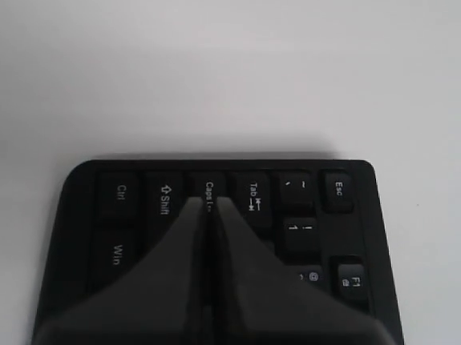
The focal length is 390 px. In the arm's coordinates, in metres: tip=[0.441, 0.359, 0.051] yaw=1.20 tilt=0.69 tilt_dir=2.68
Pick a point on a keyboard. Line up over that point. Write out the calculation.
Keyboard: at (312, 209)
Where the gripper would land: (193, 254)
Offset right in the picture ≈ 0.050 m
Offset up in the picture ≈ 0.020 m
Picture right, in the arm's axes = (cos(yaw), sin(yaw)) = (cos(1.20), sin(1.20)) = (0.362, 0.932)
Picture up, in the arm's axes = (-sin(yaw), cos(yaw)) = (-0.932, 0.362)
Move = offset right × picture right + offset up × picture up = 0.050 × (0.362, 0.932) + 0.020 × (-0.932, 0.362) = (-0.001, 0.054) m
New position = tip + move = (0.441, 0.359) + (-0.001, 0.054) = (0.440, 0.413) m
Distance to move = √((-0.001)² + 0.054²) = 0.054 m
Already lined up (within 0.02 m)? 0.054 ≥ 0.02, so no
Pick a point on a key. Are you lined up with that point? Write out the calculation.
Key: at (114, 246)
Where the gripper would land: (193, 254)
Offset right in the picture ≈ -0.033 m
Offset up in the picture ≈ 0.001 m
Picture right, in the arm's axes = (cos(yaw), sin(yaw)) = (cos(1.20), sin(1.20)) = (0.362, 0.932)
Picture up, in the arm's axes = (-sin(yaw), cos(yaw)) = (-0.932, 0.362)
Move = offset right × picture right + offset up × picture up = -0.033 × (0.362, 0.932) + 0.001 × (-0.932, 0.362) = (-0.013, -0.030) m
New position = tip + move = (0.441, 0.359) + (-0.013, -0.030) = (0.428, 0.329) m
Distance to move = √((-0.013)² + (-0.030)²) = 0.033 m
Lined up (within 0.02 m)? 0.033 ≥ 0.02, so no
